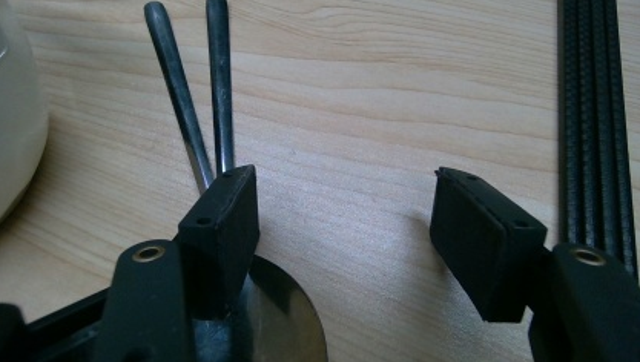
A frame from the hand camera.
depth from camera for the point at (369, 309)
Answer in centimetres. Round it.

Approx. 10 cm.

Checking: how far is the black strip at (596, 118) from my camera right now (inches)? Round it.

Approx. 5 in.

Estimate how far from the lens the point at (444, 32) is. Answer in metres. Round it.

Approx. 0.16 m.

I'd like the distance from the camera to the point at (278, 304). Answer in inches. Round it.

Approx. 4 in.

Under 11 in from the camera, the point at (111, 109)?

Yes.

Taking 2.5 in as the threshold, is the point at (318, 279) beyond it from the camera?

Yes.

